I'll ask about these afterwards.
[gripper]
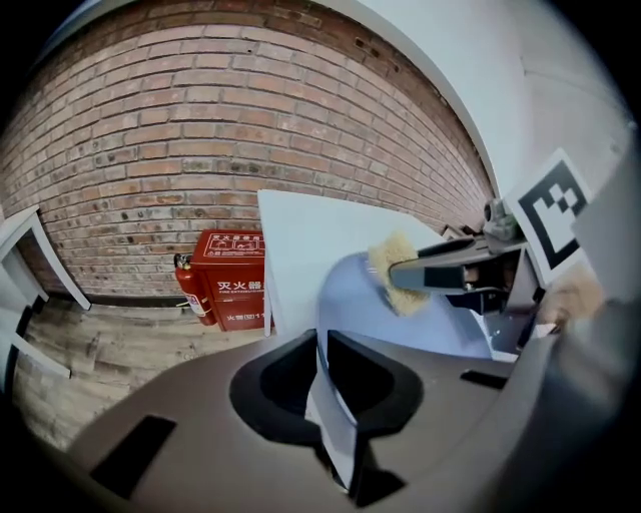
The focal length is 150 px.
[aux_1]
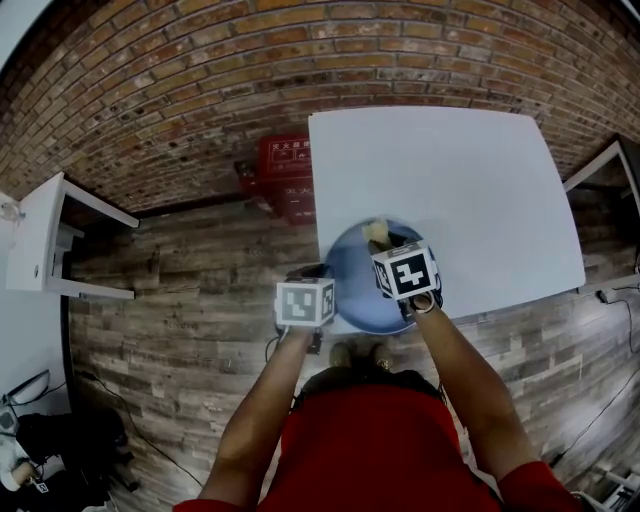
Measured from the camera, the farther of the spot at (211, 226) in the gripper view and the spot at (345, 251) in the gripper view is the spot at (211, 226) in the gripper view.
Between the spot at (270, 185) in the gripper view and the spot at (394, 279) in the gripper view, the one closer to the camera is the spot at (394, 279) in the gripper view.
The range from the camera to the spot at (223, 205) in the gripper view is 20.6 in.
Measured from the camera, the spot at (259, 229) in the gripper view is 25.4 in away.
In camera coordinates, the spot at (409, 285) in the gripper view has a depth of 5.6 in.
